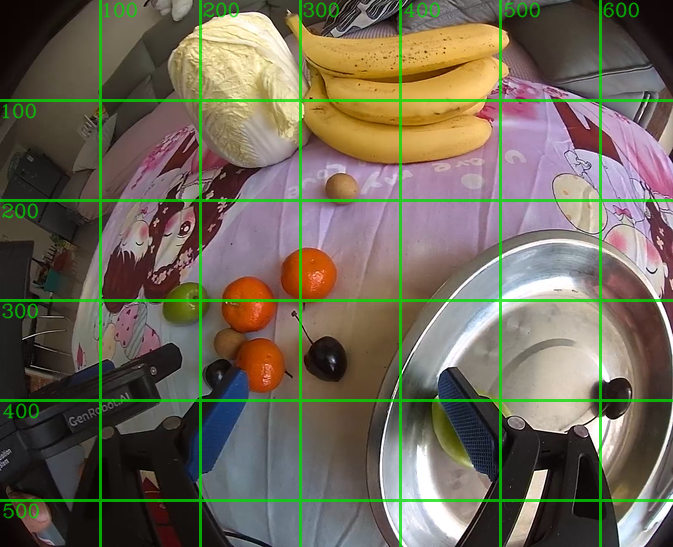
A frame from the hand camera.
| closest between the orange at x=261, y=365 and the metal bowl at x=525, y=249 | metal bowl |
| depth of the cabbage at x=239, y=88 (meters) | 0.13 |
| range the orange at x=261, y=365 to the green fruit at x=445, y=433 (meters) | 0.11 |
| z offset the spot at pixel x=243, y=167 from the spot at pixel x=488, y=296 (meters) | 0.10 |
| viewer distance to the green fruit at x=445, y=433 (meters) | 0.11 |
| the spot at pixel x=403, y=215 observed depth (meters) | 0.18 |
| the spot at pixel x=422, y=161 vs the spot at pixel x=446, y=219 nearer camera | spot at pixel x=446, y=219 |
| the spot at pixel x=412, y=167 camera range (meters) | 0.19 |
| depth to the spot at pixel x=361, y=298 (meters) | 0.17 |
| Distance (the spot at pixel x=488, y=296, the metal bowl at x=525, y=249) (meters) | 0.04 |
